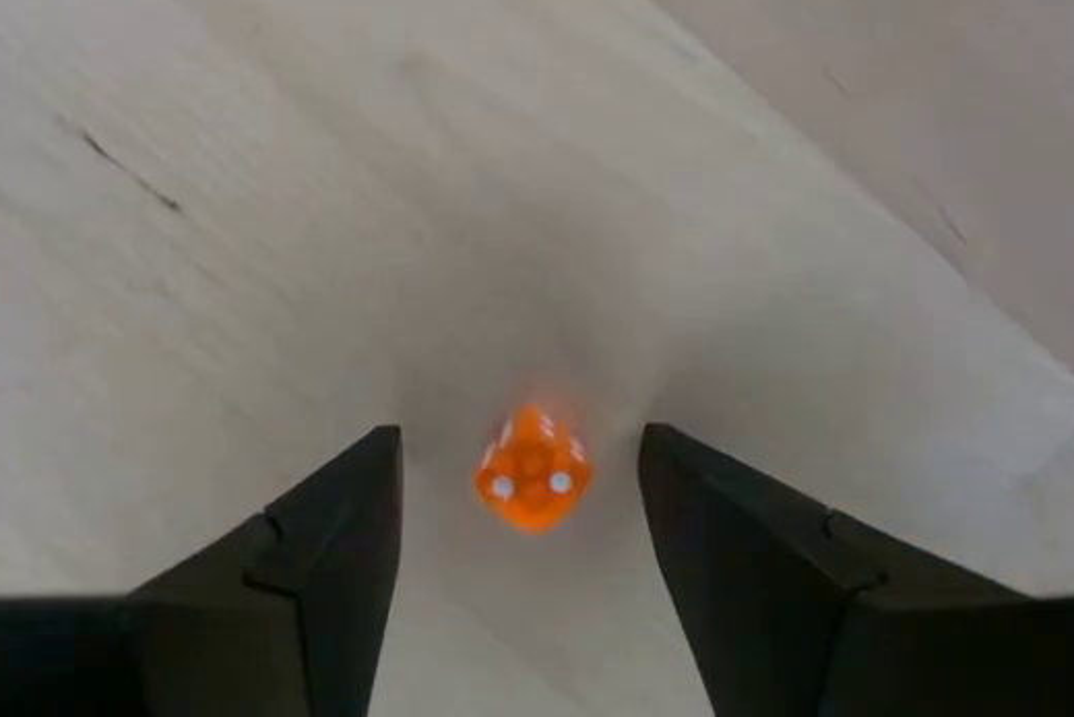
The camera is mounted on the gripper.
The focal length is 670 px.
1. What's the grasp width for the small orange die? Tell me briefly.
Side to side, the width of the small orange die is about 0.016 m.
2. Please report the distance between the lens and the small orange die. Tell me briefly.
In this image, the depth of the small orange die is roughly 0.101 m.
